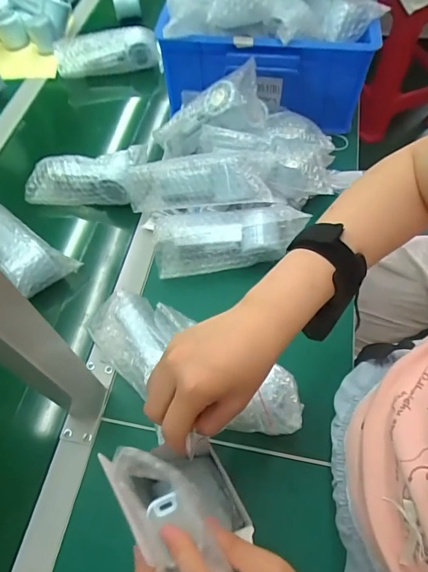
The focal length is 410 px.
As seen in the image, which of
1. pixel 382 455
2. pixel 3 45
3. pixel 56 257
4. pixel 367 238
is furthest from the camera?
pixel 3 45

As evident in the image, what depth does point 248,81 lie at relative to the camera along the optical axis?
613 mm

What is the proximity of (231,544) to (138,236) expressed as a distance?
0.481 meters

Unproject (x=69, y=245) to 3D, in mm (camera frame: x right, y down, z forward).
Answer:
(-500, -140, 1408)

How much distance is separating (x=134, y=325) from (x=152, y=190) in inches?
8.60

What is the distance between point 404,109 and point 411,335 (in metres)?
1.164

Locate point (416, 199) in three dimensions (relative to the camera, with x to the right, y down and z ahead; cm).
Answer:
(16.5, -7.0, 33.2)

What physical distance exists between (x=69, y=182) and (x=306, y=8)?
1.496 ft

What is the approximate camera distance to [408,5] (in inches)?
59.43

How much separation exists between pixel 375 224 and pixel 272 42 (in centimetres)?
40.2

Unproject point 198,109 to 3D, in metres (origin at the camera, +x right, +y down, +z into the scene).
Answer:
(-0.023, -0.268, 0.620)

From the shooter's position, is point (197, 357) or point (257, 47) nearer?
point (197, 357)

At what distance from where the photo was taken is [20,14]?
867 mm

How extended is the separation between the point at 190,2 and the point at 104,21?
0.497 meters

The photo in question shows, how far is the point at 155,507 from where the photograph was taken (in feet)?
0.875

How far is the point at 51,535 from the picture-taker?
462 mm

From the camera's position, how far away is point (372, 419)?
334 mm

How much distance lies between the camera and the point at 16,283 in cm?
54.3

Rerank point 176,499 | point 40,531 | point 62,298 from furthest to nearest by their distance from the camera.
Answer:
point 62,298 > point 40,531 > point 176,499

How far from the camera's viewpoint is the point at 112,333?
1.650 feet

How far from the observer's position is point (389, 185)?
0.333 meters

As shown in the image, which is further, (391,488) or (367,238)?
(367,238)

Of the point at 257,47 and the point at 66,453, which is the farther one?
the point at 257,47
